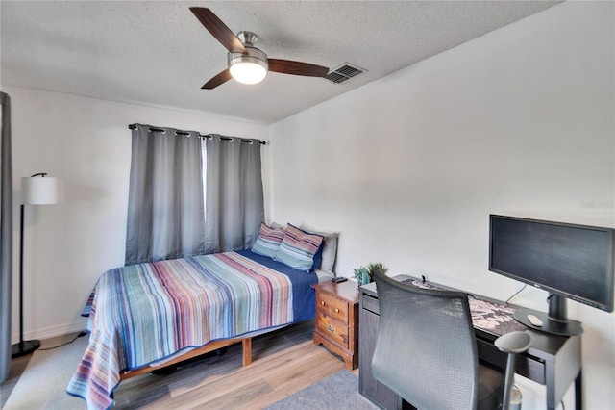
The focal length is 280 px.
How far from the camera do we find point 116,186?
3250 mm

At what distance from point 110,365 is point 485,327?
7.18 ft

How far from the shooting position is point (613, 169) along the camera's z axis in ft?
4.61

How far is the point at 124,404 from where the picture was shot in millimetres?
1981

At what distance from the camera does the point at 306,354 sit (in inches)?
102

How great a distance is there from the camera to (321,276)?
2.92 meters

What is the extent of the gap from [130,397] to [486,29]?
3508 millimetres

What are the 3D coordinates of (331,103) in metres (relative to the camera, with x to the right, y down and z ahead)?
(0.26, -1.14, 3.17)

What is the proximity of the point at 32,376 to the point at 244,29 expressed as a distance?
312 centimetres

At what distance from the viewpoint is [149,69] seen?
7.72ft

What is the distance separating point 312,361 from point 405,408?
34.4 inches

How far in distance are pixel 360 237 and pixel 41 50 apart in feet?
9.67

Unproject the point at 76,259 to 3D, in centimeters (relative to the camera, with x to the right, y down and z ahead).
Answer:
(-249, 58, 304)

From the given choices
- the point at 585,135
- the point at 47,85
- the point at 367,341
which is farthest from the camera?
the point at 47,85

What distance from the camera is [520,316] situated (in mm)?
1542

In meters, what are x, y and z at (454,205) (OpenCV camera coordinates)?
(1.07, 0.00, 2.07)

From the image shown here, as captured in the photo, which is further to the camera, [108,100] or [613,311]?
[108,100]

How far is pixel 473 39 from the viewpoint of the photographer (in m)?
1.93

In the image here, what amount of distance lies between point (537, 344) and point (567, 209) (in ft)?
2.51

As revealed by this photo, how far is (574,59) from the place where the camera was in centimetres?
152

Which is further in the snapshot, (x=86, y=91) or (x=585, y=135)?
(x=86, y=91)

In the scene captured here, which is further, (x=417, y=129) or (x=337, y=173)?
(x=337, y=173)

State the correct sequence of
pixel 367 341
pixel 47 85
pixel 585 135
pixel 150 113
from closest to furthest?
pixel 585 135 → pixel 367 341 → pixel 47 85 → pixel 150 113
